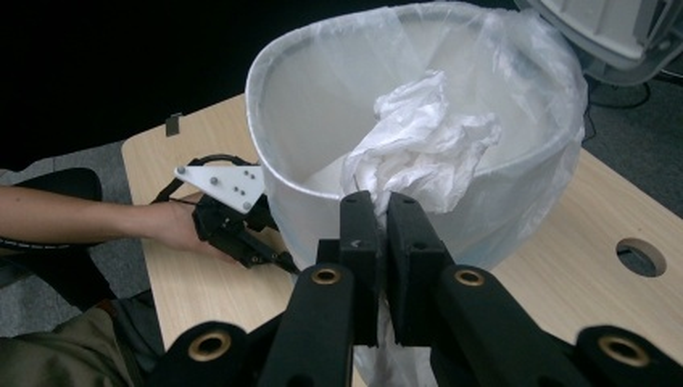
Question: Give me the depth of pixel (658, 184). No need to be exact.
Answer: I'd say 49 inches.

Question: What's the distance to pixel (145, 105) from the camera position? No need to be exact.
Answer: Estimated at 48 inches.

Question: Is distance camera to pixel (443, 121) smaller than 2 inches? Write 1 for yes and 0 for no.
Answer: 0

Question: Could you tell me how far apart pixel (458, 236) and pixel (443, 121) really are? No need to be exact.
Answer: Approximately 4 inches.

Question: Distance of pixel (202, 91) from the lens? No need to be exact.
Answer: I'd estimate 50 inches.

